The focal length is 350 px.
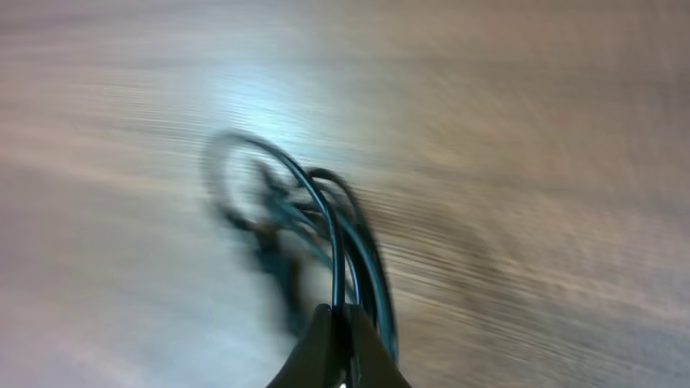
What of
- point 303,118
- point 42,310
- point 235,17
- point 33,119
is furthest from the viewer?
point 33,119

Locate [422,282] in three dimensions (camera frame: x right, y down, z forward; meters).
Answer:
(0.045, 0.051, 0.197)

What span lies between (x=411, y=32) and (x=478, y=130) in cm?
7.2

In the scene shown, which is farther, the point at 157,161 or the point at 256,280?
the point at 157,161

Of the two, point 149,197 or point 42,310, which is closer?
point 149,197

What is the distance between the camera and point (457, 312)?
189 millimetres

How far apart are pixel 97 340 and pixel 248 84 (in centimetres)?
23.9

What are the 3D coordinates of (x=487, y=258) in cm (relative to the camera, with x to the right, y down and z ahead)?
(7.8, 3.5, 18.6)

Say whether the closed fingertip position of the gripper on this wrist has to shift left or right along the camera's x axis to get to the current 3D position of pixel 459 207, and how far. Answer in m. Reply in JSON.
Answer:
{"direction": "right", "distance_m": 0.065}

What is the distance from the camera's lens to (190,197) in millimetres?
258

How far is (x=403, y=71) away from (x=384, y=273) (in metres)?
0.120

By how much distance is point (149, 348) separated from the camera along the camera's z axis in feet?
0.860

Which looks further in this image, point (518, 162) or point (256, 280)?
point (256, 280)

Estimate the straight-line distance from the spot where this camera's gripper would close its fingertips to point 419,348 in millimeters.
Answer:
121

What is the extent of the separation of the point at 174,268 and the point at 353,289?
5.63 inches

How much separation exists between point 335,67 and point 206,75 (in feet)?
0.340

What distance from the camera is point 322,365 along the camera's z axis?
0.203ft

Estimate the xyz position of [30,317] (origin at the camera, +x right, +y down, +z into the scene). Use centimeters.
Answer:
(-27.9, 11.2, 31.1)

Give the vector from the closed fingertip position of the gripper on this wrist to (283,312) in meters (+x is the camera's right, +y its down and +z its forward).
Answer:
(-0.038, 0.042, 0.130)

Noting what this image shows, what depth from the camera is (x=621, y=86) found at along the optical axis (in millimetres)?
170

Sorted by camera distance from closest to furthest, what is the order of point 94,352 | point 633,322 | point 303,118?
point 633,322
point 303,118
point 94,352

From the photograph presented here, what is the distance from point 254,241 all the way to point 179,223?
6.7 cm

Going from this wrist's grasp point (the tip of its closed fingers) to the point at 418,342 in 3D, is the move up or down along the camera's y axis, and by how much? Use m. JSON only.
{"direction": "down", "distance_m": 0.049}

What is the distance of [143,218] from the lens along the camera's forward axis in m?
0.272

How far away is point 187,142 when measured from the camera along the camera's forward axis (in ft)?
0.858

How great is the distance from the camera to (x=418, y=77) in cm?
20.5

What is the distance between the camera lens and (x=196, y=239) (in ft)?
0.830
